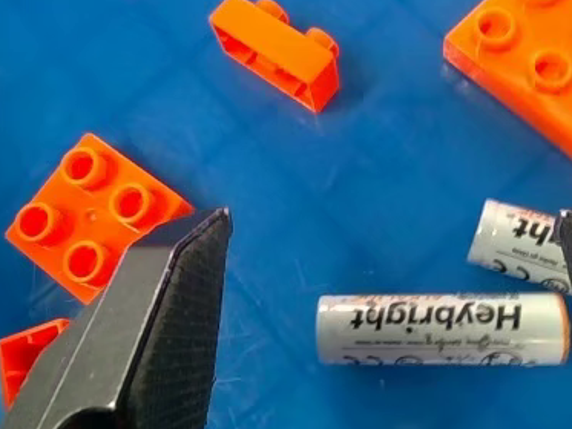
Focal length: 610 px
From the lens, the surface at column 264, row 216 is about 14.1 cm away.
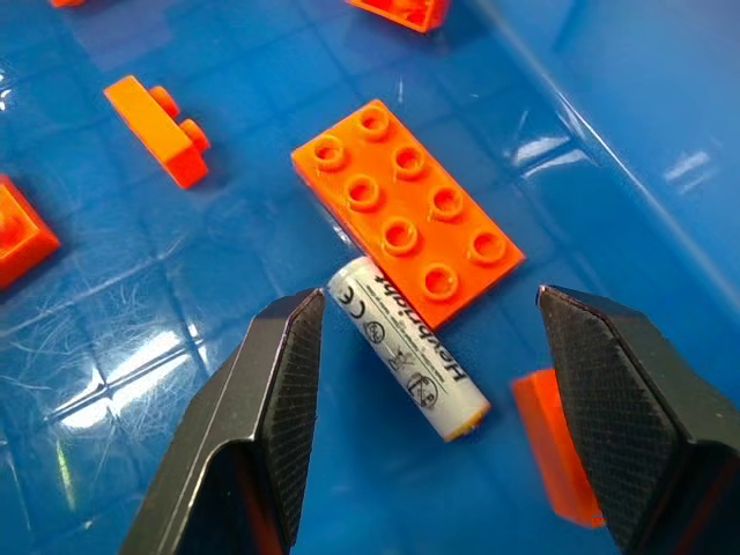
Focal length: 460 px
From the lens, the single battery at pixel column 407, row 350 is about 10.6 cm away.
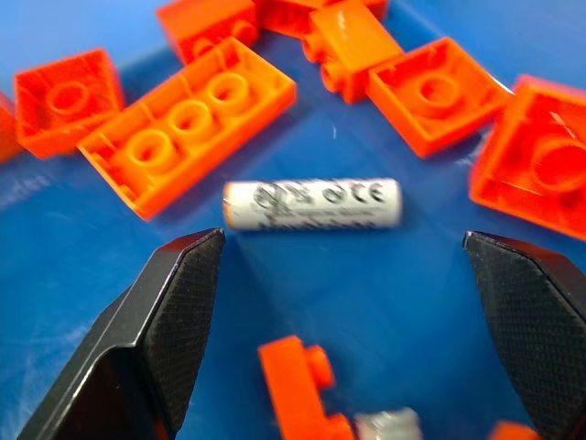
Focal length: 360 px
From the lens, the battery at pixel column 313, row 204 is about 10.0 cm away.
